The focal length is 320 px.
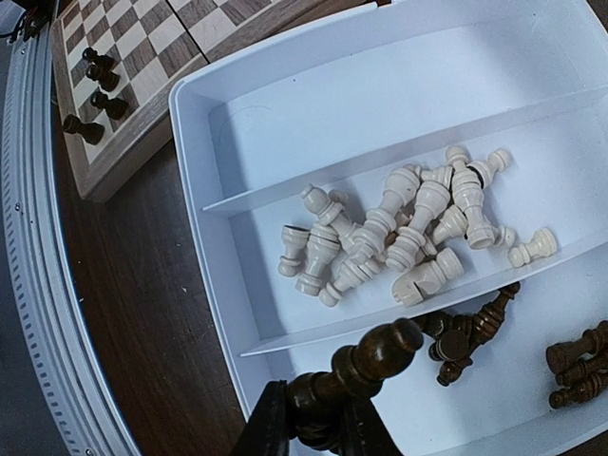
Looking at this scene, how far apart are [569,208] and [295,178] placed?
16.3 centimetres

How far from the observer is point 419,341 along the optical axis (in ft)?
0.220

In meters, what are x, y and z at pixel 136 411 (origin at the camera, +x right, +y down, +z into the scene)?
(-0.142, 0.153, 0.208)

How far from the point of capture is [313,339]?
15.0cm

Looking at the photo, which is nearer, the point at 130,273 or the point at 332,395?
the point at 332,395

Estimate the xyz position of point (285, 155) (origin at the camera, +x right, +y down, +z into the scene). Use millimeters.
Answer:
(-14, -42, 192)

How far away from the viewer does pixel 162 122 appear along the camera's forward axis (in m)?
0.197

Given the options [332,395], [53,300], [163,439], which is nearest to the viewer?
[332,395]

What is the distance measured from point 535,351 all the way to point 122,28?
0.395m

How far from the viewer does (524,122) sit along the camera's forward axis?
6.15 inches

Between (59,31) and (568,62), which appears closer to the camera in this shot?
(568,62)

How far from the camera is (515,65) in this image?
6.38 inches

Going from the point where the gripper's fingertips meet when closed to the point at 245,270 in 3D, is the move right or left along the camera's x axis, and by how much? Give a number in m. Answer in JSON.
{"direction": "left", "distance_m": 0.040}

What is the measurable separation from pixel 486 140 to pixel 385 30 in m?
0.090

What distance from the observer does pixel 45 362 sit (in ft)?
0.774

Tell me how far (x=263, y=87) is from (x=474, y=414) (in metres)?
0.245

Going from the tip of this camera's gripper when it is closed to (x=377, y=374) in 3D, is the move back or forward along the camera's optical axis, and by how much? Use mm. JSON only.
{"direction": "back", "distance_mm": 24}

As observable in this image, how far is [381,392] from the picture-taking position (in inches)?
6.53

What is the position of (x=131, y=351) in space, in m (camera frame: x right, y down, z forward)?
(-0.138, 0.097, 0.212)

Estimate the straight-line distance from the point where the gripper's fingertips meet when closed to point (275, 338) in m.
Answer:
0.086

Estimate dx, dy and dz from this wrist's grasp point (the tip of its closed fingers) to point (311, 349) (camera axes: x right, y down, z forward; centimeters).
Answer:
(0.0, 1.7, 8.6)

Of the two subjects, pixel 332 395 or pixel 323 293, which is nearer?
pixel 332 395

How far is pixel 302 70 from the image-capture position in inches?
7.63

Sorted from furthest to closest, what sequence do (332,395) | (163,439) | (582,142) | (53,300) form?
(53,300) > (163,439) > (582,142) > (332,395)

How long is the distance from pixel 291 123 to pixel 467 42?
13.1 cm

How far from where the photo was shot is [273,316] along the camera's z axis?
0.185 metres

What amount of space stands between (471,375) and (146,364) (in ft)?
0.732
